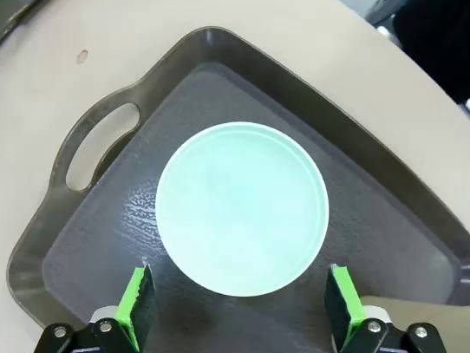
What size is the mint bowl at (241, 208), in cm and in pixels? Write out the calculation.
Real span: about 11.1 cm
Opposite edges: (241, 121), (241, 296)
Apparent span = 296 - 121 = 175 px
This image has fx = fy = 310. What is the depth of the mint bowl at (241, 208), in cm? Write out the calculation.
Depth = focal length * real span / apparent span = 310 * 11.1 / 175 = 19.7 cm
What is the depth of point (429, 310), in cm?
15.6
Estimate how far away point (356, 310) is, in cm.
10.3
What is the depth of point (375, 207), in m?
0.27
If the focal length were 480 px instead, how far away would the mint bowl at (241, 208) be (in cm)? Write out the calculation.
Depth = focal length * real span / apparent span = 480 * 11.1 / 175 = 30.4 cm
